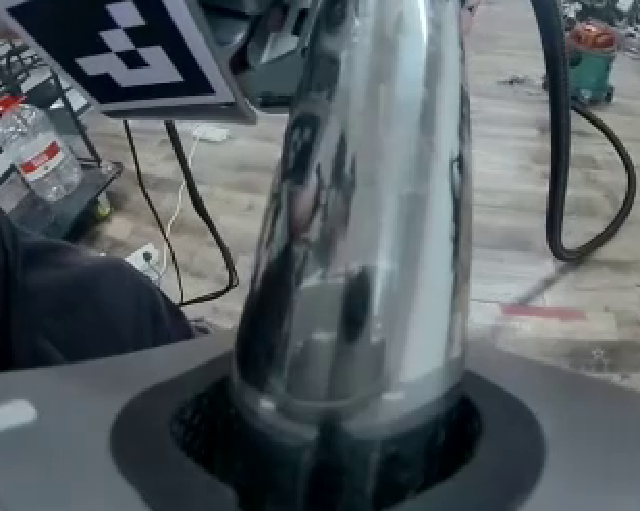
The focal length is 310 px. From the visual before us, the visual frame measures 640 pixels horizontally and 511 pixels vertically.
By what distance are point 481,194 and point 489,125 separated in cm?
48.7

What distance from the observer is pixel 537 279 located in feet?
2.971

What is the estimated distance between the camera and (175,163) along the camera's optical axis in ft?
5.010

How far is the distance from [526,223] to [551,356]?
48.0 centimetres

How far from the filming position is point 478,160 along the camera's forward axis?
122.0 cm

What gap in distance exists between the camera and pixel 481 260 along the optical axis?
0.984m

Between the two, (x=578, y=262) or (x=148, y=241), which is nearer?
(x=578, y=262)

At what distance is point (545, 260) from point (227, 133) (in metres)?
1.585

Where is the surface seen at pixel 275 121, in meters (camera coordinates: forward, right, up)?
(1.602, -0.252, 0.721)

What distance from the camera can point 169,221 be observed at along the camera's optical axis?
4.264ft

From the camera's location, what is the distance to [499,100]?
4.699ft

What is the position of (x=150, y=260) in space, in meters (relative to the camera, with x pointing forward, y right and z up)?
(1.190, -0.665, -0.042)

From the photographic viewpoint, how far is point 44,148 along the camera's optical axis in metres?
1.059

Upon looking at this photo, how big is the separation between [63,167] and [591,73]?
2.681m

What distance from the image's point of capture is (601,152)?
3.641 feet

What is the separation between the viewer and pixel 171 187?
1.420 metres

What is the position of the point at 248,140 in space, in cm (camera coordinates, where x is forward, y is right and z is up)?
(154.1, -38.1, 58.6)

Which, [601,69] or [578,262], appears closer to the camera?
[578,262]

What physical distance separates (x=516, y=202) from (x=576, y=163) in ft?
1.397

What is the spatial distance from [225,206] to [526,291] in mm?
1165
